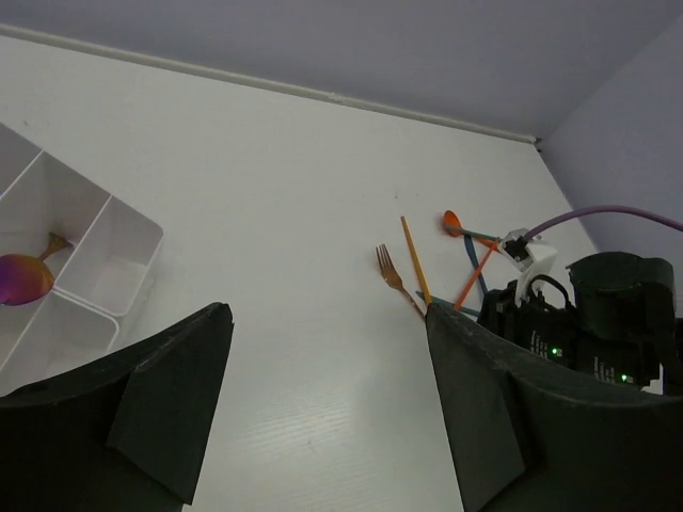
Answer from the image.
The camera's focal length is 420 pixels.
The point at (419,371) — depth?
48.8 cm.
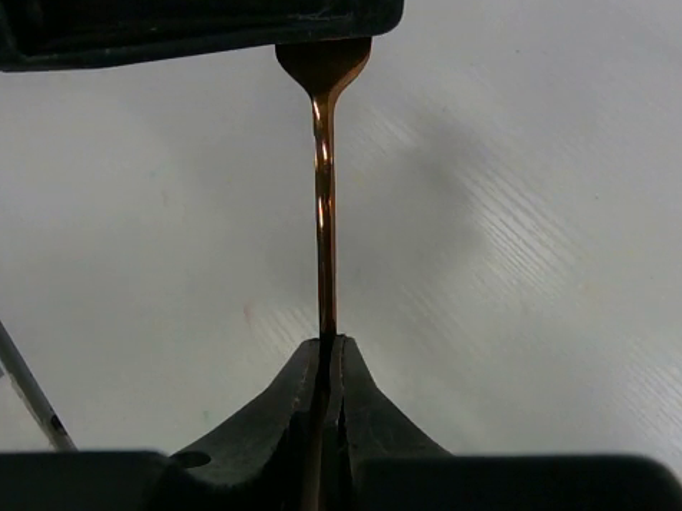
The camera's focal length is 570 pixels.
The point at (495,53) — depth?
26.6 cm.
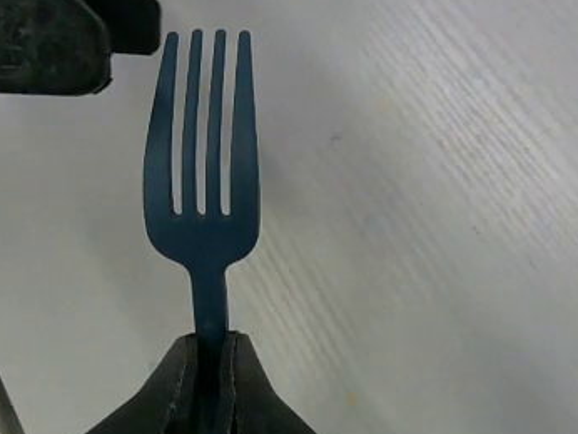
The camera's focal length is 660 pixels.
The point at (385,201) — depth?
24.5 cm.
